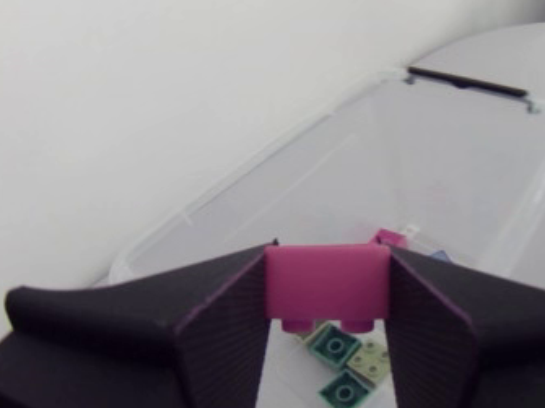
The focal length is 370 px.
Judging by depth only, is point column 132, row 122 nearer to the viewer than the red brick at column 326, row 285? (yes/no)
No.
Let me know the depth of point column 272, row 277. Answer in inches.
3.5 in.
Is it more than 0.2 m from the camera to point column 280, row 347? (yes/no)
Yes.
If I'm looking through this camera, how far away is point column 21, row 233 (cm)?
42.1 cm.
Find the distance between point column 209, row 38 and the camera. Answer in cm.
44.8 cm.
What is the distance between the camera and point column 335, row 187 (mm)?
321 mm.
